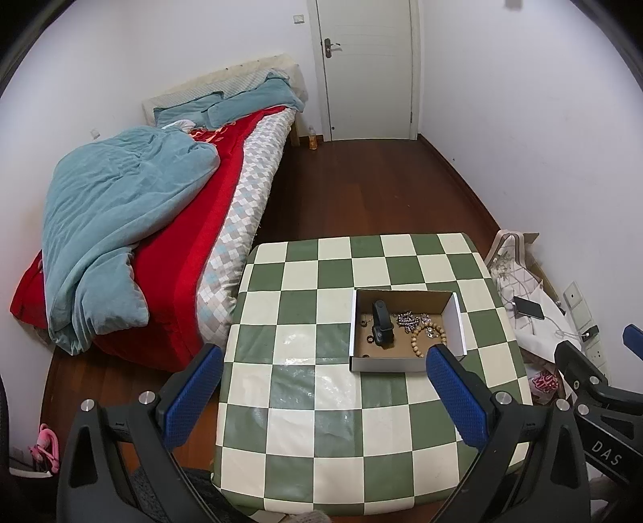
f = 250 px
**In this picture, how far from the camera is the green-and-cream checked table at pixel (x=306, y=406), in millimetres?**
353

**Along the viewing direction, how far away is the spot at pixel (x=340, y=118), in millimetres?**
1971

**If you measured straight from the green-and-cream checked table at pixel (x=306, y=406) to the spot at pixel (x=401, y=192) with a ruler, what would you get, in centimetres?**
146.3

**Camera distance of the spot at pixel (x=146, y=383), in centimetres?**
79.7

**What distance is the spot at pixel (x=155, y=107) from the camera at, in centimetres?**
157.5

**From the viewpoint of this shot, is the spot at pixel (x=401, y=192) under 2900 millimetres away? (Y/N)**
Y.

